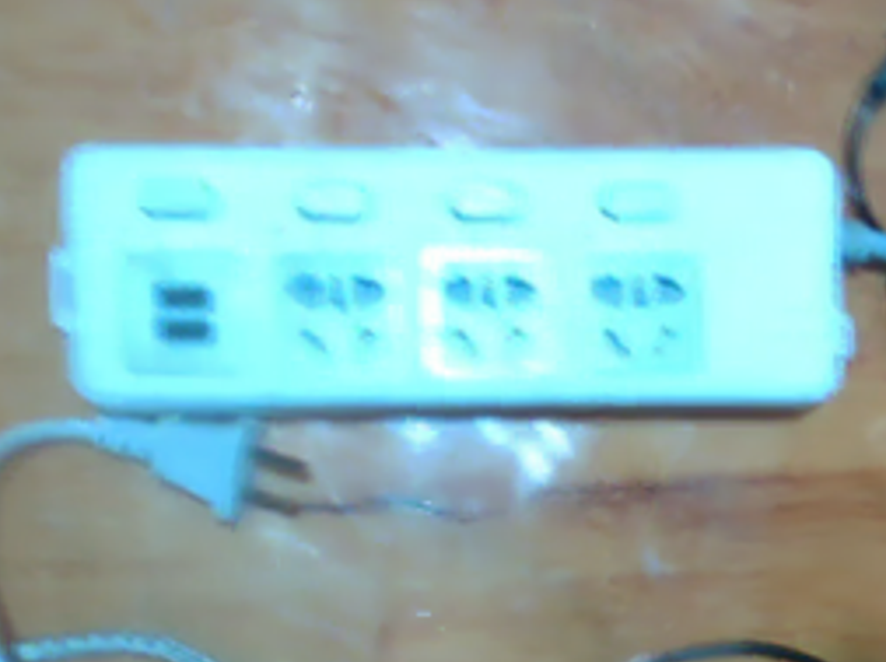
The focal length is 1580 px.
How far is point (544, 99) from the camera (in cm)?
47.2
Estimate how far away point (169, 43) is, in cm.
46.5
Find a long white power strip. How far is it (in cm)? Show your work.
Location: (278, 278)
Edges: (453, 152), (453, 408)
Size in the image = 408 - 152 = 256 px
Actual size ≈ 7.0 cm
Depth = focal length * actual size / size in the image = 1580 * 7.0 / 256 = 43.2 cm
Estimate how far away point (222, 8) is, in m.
0.466
